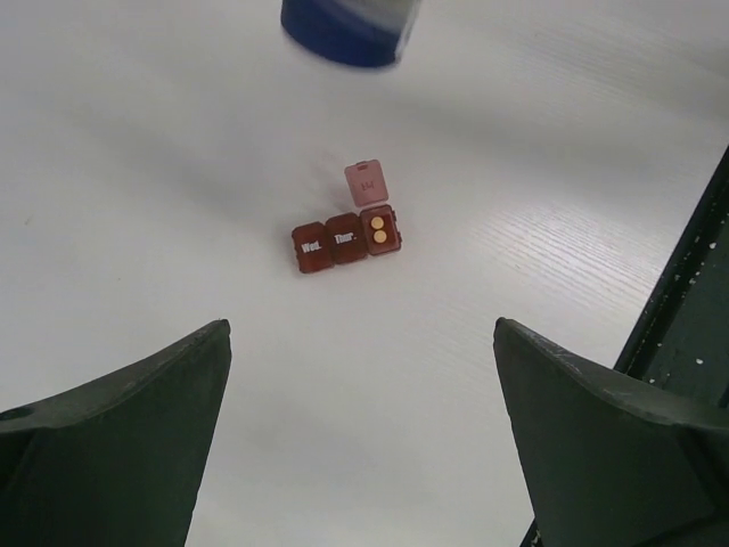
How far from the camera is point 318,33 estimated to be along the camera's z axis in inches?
6.37

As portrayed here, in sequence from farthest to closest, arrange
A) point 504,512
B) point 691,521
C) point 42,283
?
1. point 42,283
2. point 504,512
3. point 691,521

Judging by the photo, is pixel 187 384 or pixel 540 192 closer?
pixel 187 384

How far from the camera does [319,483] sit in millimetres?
366

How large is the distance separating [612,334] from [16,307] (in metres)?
0.53

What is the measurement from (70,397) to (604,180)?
0.39 meters

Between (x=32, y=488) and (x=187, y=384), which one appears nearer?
(x=32, y=488)

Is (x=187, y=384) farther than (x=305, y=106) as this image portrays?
No

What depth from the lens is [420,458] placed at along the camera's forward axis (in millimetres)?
358

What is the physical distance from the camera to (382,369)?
0.37 m

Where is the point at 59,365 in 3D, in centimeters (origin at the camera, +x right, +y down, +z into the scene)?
(-28.2, 8.1, 40.3)

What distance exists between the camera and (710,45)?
360 millimetres

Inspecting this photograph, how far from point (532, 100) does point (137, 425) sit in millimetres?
382

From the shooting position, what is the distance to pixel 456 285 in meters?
0.37

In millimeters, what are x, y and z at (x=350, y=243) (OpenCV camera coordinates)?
(-15, -27, 358)

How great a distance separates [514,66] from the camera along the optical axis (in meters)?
0.38

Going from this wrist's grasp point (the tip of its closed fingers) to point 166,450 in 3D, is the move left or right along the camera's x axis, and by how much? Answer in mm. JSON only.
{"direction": "left", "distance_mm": 45}

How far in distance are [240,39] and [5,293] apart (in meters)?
0.33

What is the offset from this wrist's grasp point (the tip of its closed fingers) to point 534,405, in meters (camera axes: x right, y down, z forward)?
(0.044, 0.015, -0.037)

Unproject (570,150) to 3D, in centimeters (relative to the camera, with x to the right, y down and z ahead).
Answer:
(16.7, -10.4, 36.6)

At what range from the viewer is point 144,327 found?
396 mm

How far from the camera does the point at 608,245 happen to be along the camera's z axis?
0.36 m

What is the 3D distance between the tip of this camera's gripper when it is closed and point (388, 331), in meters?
0.22

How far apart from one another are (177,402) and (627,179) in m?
0.38

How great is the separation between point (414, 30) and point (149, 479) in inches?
15.92

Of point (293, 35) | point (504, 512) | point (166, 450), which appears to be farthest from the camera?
point (504, 512)

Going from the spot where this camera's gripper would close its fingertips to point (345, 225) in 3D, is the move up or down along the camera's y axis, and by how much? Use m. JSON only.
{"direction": "up", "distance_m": 0.060}
